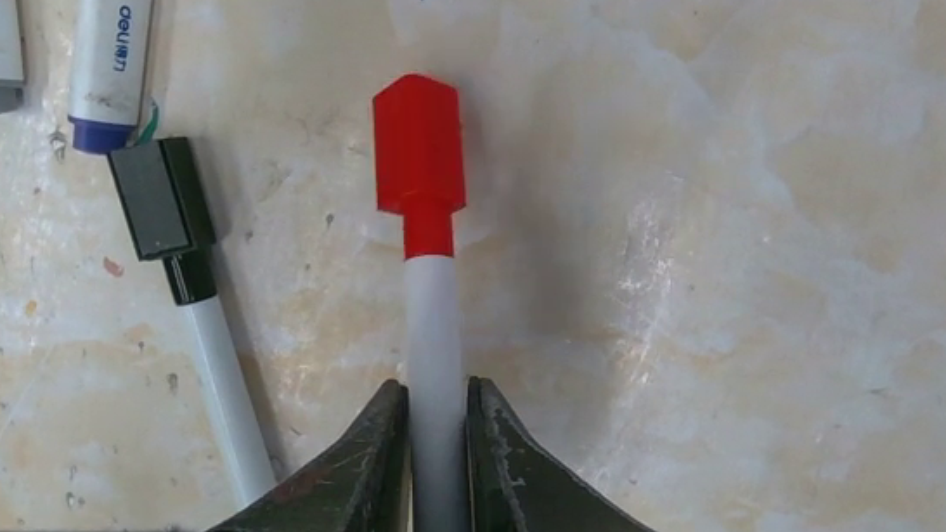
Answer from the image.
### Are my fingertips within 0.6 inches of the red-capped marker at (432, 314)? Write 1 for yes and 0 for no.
0

